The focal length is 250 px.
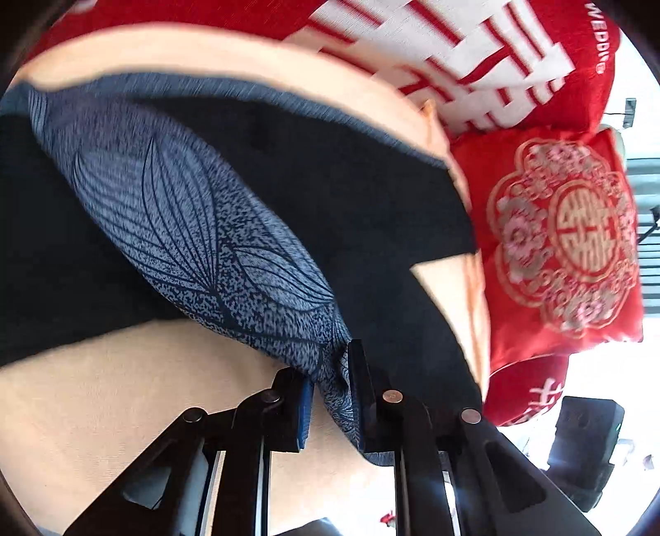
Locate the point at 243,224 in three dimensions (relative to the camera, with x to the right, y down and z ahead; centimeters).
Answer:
(-3.2, -2.0, 8.7)

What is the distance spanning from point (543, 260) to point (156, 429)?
42.0 cm

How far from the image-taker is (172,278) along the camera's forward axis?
0.080 metres

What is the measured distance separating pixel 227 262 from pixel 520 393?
0.493 metres

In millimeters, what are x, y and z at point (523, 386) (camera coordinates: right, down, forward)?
(337, 188, 323)

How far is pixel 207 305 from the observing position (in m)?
0.085

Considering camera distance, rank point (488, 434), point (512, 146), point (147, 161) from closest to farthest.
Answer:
1. point (488, 434)
2. point (147, 161)
3. point (512, 146)

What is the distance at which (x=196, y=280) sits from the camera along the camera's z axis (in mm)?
82

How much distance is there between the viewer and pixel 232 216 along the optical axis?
0.280ft

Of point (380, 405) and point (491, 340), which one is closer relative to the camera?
point (380, 405)

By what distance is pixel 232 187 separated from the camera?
0.085 metres

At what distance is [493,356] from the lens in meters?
0.326

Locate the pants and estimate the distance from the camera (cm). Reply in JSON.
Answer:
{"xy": [198, 231], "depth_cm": 8.1}

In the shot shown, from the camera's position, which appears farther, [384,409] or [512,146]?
[512,146]

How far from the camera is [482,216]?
0.315 metres

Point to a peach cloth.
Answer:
[123, 412]

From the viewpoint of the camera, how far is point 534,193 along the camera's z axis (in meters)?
0.259

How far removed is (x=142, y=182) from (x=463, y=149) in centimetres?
42.3

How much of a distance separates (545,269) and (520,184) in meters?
0.125
